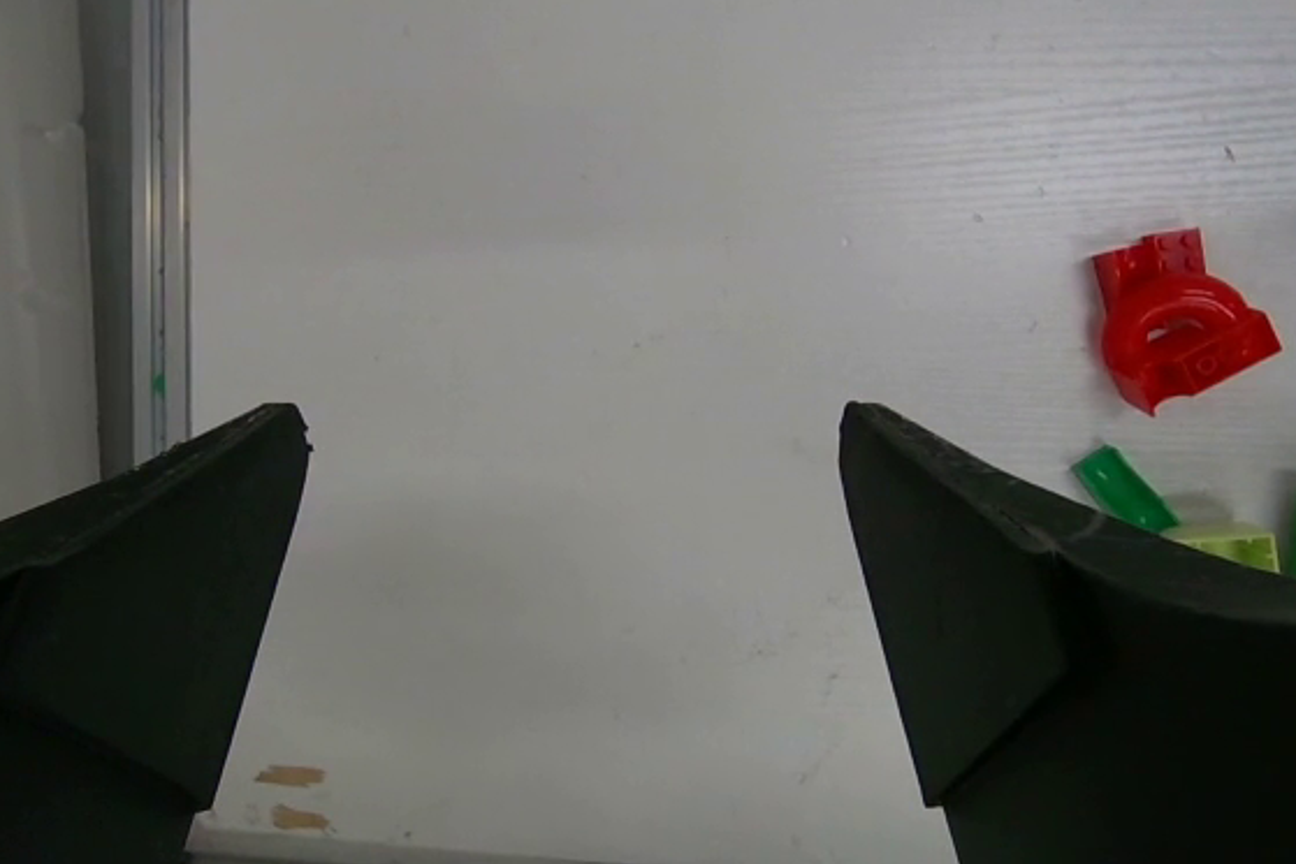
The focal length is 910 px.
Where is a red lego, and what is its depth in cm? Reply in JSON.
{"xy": [1183, 332], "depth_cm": 31.4}
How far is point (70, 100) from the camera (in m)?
0.460
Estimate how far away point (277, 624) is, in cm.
38.7
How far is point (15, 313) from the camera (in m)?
0.418
